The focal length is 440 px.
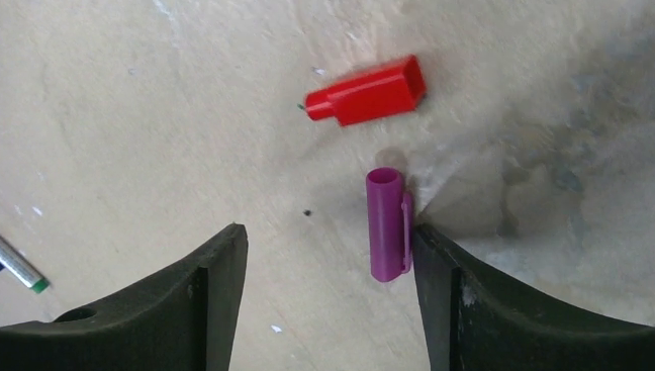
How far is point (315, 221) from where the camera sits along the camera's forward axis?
0.17 m

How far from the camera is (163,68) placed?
0.520 ft

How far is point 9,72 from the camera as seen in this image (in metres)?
0.20

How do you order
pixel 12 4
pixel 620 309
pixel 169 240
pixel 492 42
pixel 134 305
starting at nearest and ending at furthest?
pixel 134 305
pixel 492 42
pixel 620 309
pixel 12 4
pixel 169 240

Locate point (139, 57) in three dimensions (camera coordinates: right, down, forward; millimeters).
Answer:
(-68, -47, 160)

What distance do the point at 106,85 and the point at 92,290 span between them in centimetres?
17.8

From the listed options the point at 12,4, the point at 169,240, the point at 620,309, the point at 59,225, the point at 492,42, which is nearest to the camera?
the point at 492,42

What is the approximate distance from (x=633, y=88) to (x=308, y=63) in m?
0.09

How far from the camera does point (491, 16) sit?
0.10 meters

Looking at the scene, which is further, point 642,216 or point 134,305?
point 642,216

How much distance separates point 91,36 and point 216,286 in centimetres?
11.6

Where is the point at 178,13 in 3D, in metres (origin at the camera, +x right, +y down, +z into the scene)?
(-0.049, -0.056, 0.143)

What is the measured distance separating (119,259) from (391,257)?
17.8 centimetres

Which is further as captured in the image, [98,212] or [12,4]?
[98,212]

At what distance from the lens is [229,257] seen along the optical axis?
4.78 inches

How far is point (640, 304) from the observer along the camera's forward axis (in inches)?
5.09

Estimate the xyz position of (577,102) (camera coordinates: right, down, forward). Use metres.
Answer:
(0.062, -0.021, 0.107)

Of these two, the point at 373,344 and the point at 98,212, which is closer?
the point at 373,344

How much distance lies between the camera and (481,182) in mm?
130

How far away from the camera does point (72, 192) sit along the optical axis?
0.772 ft

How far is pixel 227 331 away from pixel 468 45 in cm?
10.0

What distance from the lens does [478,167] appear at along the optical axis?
12.8 centimetres

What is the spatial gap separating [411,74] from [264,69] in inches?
2.02
